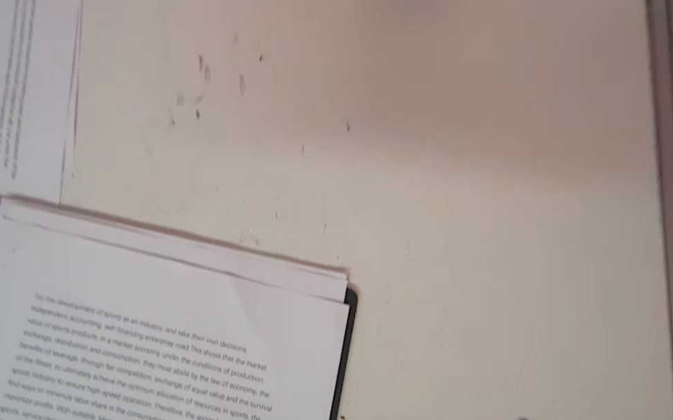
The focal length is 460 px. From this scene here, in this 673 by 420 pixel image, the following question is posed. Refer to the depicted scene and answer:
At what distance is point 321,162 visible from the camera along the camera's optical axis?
0.29m

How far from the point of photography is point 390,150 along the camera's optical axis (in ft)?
0.98

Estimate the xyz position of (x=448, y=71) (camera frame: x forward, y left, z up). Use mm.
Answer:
(313, -72, 87)

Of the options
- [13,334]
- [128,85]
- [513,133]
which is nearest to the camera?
[13,334]

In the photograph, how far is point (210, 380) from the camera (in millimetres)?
261

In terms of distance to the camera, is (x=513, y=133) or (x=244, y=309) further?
(x=513, y=133)

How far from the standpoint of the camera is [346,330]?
10.87 inches

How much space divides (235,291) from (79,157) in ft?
0.41

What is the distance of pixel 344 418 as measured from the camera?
0.881ft

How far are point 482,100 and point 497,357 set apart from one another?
15.1cm

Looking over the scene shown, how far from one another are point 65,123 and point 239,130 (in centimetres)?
10.8

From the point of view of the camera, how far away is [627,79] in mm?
328

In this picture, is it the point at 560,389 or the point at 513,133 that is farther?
the point at 513,133

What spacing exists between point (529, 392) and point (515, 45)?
20.7 centimetres

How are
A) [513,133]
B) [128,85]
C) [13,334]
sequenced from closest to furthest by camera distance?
[13,334] → [128,85] → [513,133]

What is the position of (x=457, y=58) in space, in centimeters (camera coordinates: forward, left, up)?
(31.6, -7.9, 9.6)

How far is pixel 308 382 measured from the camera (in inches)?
10.57

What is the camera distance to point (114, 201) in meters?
0.27

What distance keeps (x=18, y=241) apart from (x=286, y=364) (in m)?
0.17

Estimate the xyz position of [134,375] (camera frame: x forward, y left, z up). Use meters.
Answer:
(0.256, 0.115, -0.087)

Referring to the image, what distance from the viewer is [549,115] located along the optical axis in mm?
317

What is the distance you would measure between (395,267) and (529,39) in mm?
174

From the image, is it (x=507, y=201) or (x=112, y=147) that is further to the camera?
(x=507, y=201)
